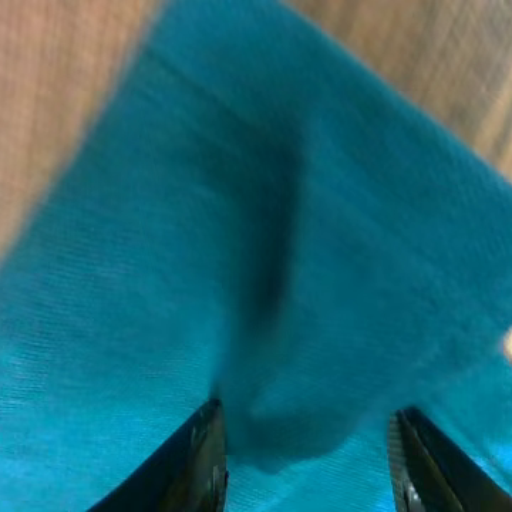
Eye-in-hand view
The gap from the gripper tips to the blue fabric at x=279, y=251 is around 3.6 cm.
